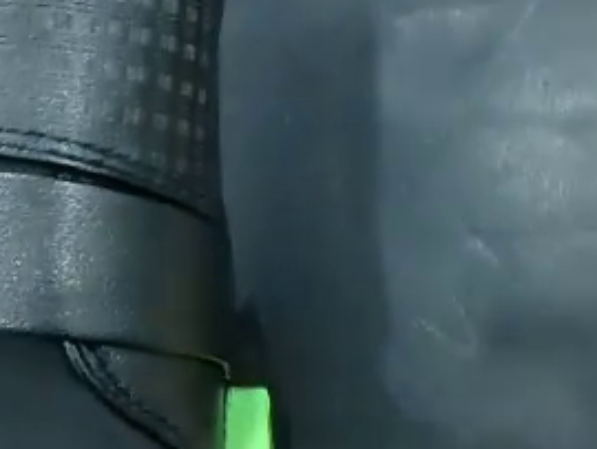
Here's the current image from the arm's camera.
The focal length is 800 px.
**Question:** Does the shoe @ (40,49) appear closer to the camera than the stand @ (472,160) in this picture?
**Answer:** Yes

**Question:** Does the spot at pixel (580,204) appear closer to the camera than the spot at pixel (266,226) in this picture?
**Answer:** Yes

**Question:** Does the spot at pixel (494,244) appear closer to the camera than the spot at pixel (131,56) in this picture?
**Answer:** No

**Question:** Is the spot at pixel (348,408) at less than 40 cm from the camera?
**Answer:** Yes

**Question:** Give me the depth of the spot at pixel (582,54). Give it in centimeters.
**Answer:** 21.5

**Question:** Straight-line distance, the stand @ (472,160) to the shoe @ (40,49)? Give it in centimeters.
**Answer:** 14.8

**Question:** Judging from the image, how far is the spot at pixel (348,408) from the spot at pixel (494,244)? Give it in centimeters.
**Answer:** 6.6

